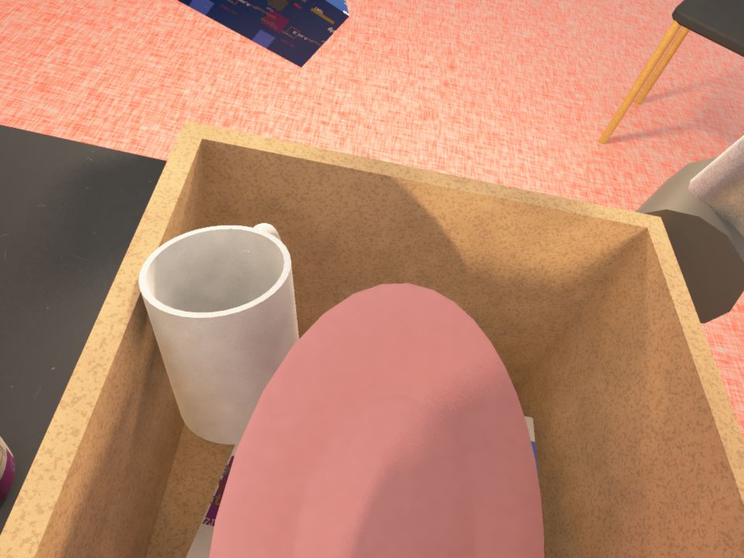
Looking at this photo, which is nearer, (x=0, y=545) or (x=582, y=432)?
(x=0, y=545)

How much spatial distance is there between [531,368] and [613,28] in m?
2.594

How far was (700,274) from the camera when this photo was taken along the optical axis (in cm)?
38.4

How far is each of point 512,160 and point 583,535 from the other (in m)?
1.559

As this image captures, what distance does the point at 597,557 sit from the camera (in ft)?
1.153

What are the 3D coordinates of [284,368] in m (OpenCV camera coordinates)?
(-0.030, 0.031, 0.198)

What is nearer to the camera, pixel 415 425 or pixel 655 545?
pixel 415 425

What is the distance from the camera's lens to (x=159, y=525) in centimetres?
39.7

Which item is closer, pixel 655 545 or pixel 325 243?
pixel 655 545

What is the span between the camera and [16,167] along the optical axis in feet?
1.881

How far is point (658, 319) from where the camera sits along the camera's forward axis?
0.333 m

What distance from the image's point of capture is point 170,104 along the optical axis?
163.5 centimetres

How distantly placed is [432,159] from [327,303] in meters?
1.356

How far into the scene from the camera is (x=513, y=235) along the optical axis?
1.220 ft

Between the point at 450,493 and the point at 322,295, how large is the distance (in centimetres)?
18.5

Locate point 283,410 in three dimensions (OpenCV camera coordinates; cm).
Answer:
(-3.1, 4.5, 20.0)

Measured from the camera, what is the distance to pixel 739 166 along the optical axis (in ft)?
1.173
